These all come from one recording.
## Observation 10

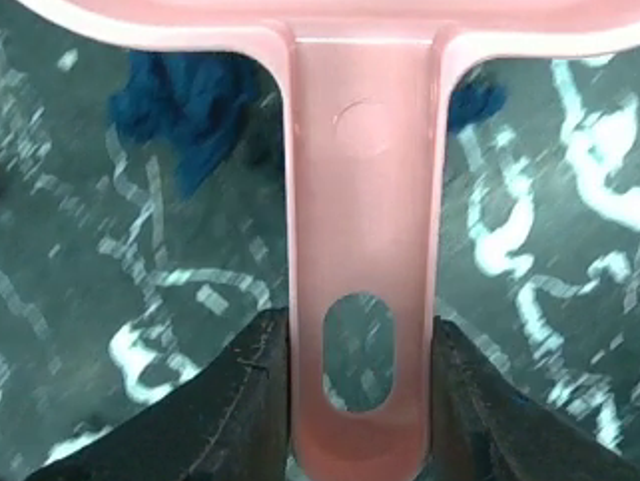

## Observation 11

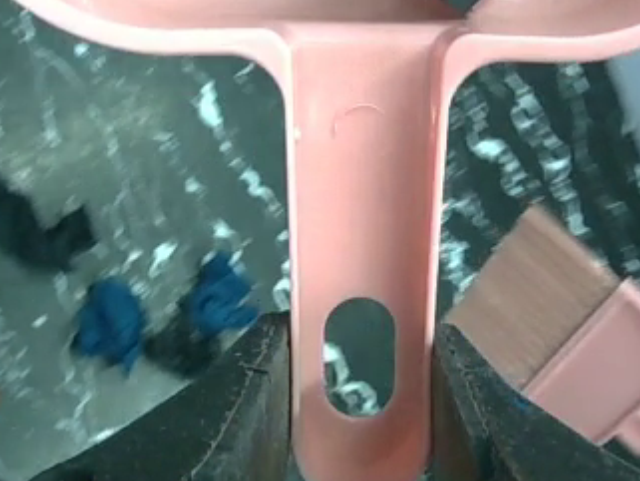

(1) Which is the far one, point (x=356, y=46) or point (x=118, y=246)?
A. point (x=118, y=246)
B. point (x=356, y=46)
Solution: A. point (x=118, y=246)
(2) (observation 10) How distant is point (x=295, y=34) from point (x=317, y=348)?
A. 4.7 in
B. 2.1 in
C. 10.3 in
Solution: B. 2.1 in
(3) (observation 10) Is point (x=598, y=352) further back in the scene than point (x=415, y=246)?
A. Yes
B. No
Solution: A. Yes
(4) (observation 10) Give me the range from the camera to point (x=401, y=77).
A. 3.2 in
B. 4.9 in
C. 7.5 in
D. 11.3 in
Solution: B. 4.9 in
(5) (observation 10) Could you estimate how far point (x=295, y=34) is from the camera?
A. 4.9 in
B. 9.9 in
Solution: A. 4.9 in
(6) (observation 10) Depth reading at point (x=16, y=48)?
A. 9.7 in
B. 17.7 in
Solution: A. 9.7 in
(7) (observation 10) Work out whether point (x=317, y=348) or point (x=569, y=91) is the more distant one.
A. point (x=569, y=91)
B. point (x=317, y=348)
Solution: A. point (x=569, y=91)
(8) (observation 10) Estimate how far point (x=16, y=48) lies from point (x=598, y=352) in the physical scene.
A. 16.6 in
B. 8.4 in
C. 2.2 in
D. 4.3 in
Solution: B. 8.4 in
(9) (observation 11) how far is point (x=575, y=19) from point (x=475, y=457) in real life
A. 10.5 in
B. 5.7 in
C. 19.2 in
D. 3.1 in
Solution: D. 3.1 in
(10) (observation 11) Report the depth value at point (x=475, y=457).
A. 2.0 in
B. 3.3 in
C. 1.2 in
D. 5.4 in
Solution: B. 3.3 in
